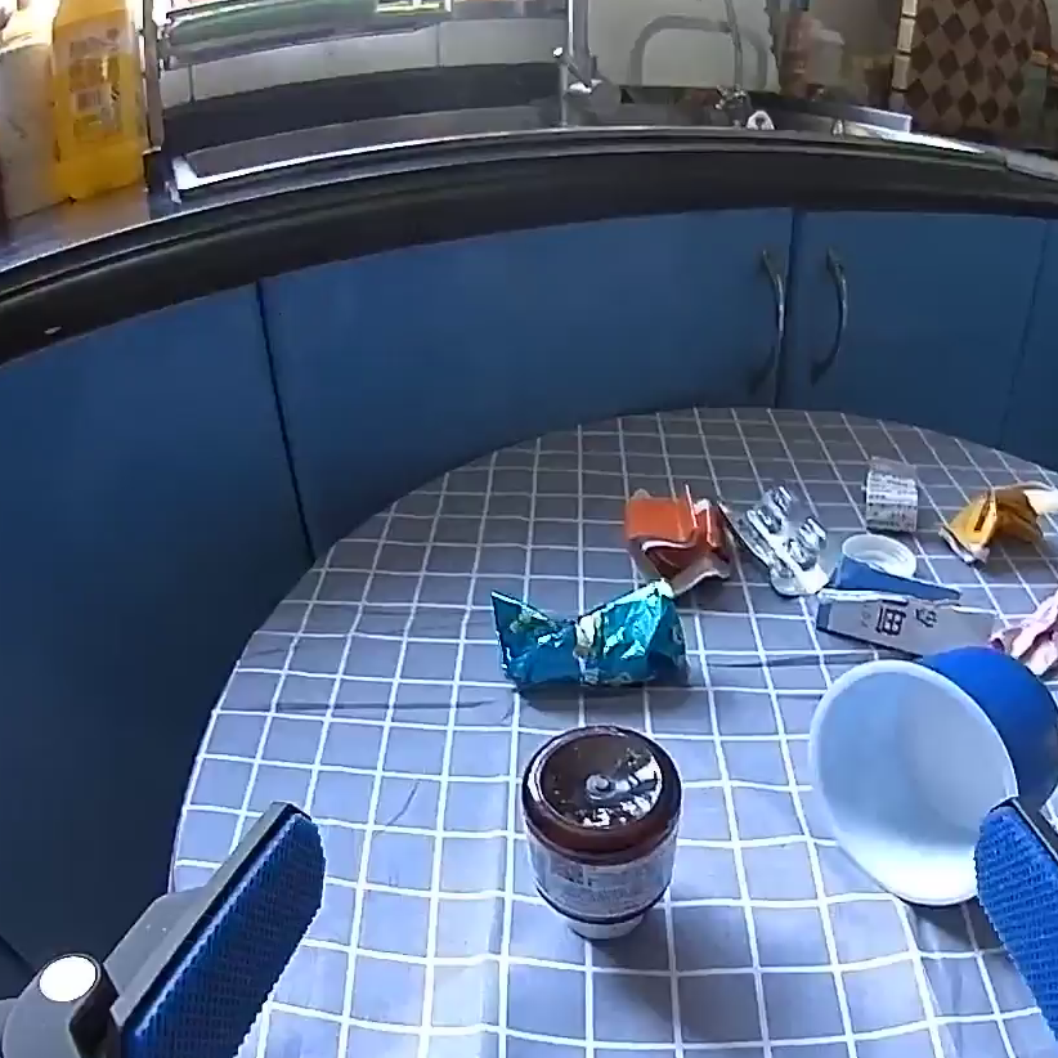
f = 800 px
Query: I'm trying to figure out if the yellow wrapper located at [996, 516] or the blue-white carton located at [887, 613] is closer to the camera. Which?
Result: the blue-white carton
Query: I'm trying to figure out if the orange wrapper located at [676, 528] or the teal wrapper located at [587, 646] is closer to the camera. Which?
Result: the teal wrapper
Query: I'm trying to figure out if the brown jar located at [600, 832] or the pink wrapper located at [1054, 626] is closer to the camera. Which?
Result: the brown jar
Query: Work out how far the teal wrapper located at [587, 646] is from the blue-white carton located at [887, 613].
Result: 13.9 cm
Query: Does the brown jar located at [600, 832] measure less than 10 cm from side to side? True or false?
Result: true
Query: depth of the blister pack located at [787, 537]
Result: 42.7 cm
